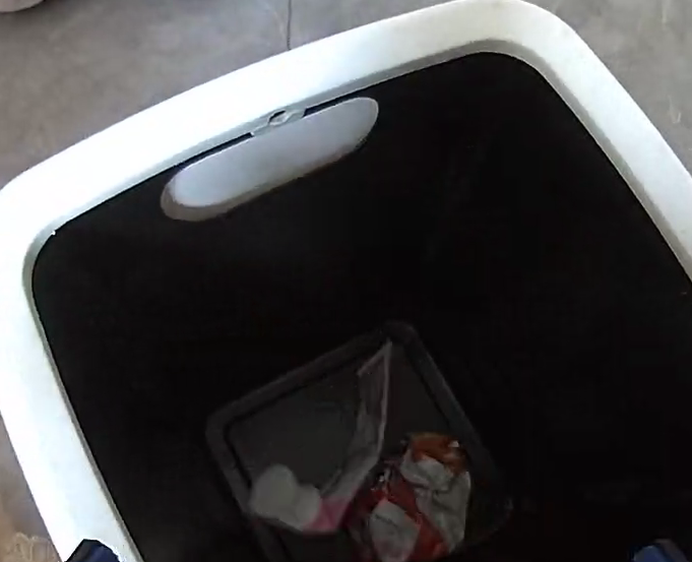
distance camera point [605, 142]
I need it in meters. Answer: ~0.180 meters
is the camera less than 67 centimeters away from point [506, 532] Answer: Yep
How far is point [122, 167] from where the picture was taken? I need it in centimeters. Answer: ~17.0 centimeters
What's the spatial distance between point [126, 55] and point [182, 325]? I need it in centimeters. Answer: ~37.8 centimeters
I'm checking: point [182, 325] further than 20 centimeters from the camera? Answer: Yep
